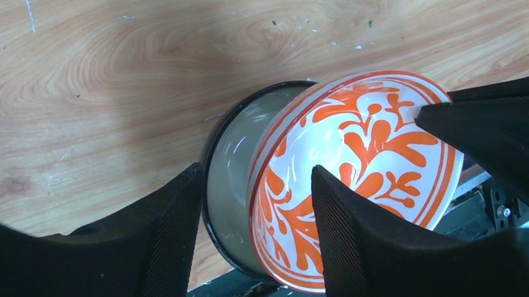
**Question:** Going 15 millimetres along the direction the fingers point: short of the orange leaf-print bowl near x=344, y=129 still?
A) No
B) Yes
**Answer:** B) Yes

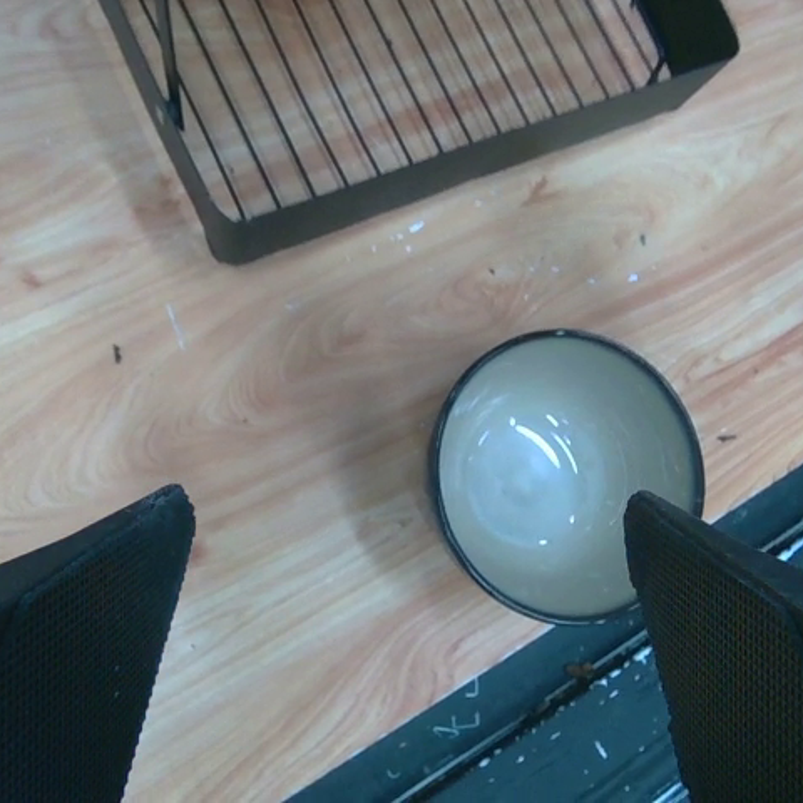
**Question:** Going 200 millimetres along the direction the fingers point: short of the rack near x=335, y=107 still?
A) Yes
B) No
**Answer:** A) Yes

